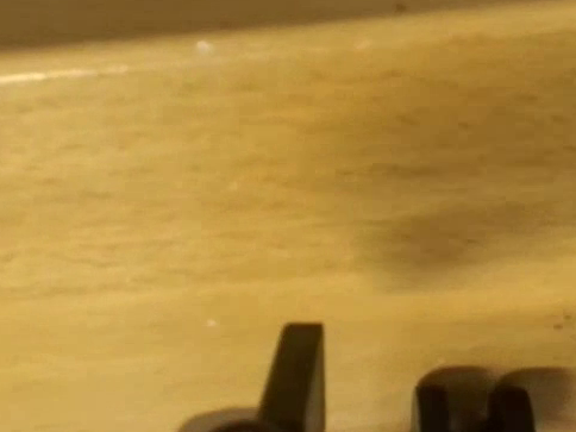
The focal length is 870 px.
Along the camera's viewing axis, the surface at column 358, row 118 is 5.9 in out.
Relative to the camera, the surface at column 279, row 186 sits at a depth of 6.3 in.
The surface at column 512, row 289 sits 7.0 in from the camera.
